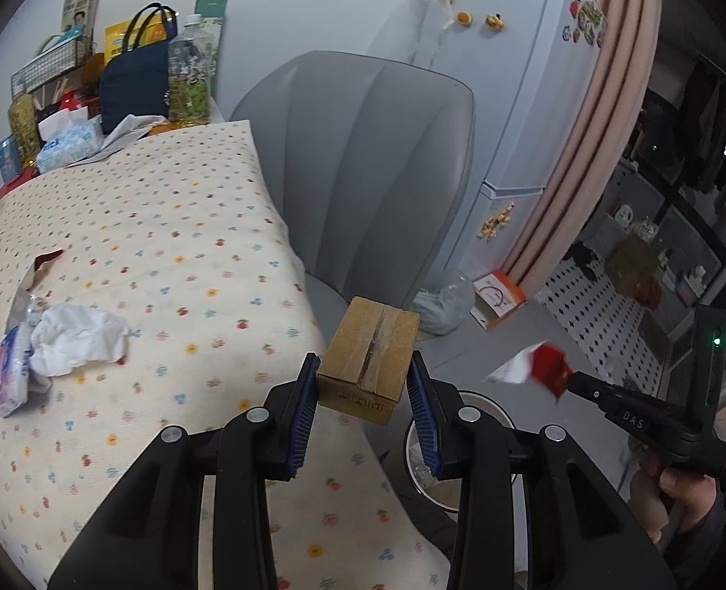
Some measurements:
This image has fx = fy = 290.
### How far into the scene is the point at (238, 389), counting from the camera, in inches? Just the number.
5.9

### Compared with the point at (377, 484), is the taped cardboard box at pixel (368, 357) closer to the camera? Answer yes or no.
yes

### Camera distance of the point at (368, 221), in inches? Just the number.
19.4

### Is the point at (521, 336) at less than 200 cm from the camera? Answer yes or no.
yes

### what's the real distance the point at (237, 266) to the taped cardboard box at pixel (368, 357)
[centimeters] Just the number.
14.8

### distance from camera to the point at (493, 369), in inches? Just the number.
42.4

